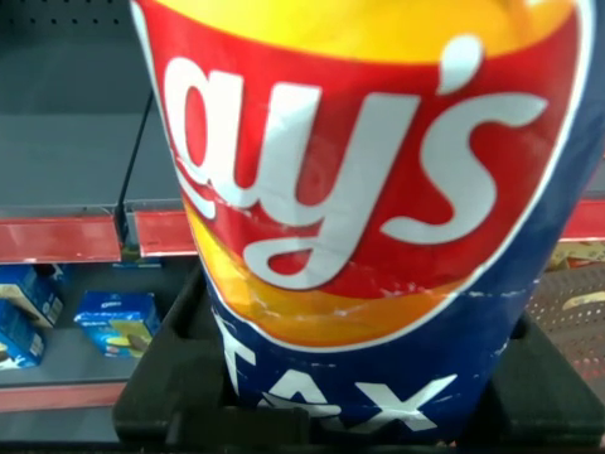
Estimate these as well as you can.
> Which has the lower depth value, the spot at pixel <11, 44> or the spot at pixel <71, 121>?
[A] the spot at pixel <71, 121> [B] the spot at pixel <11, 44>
[A] the spot at pixel <71, 121>
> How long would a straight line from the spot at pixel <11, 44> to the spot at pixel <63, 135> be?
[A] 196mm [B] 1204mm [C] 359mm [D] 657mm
[A] 196mm
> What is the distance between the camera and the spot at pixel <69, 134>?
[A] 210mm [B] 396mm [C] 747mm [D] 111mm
[B] 396mm
